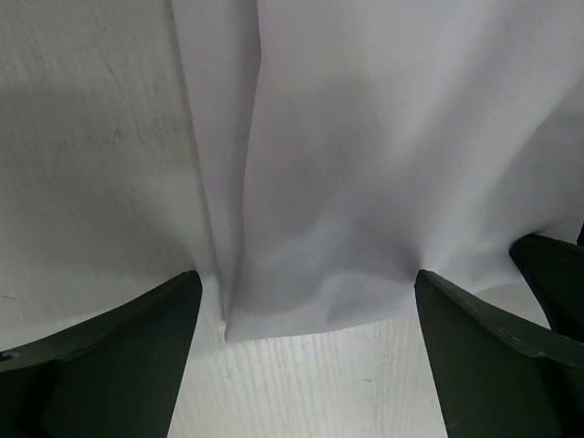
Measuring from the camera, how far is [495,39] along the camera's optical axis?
13.2cm

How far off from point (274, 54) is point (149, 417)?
0.350 ft

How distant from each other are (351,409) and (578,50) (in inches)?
7.07

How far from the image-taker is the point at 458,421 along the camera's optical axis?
0.342ft

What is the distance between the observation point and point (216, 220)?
5.65 inches

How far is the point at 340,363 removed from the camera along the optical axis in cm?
18.6

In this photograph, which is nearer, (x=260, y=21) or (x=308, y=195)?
(x=260, y=21)

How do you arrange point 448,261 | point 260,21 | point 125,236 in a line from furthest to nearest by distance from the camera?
point 448,261 → point 125,236 → point 260,21

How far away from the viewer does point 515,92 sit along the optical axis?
0.453 feet

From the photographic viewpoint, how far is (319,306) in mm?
164

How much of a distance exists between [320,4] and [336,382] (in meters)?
0.157

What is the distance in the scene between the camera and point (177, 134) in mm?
129

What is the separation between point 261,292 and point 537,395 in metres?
0.106

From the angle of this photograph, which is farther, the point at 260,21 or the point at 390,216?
the point at 390,216

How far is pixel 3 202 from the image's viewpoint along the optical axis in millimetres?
127

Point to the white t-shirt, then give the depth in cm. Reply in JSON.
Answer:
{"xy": [329, 185], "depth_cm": 14.3}

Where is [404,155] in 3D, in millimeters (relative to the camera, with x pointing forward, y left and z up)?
(144, -39, 22)

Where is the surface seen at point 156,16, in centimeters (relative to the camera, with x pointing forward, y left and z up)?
(11.6, 3.7, 5.6)
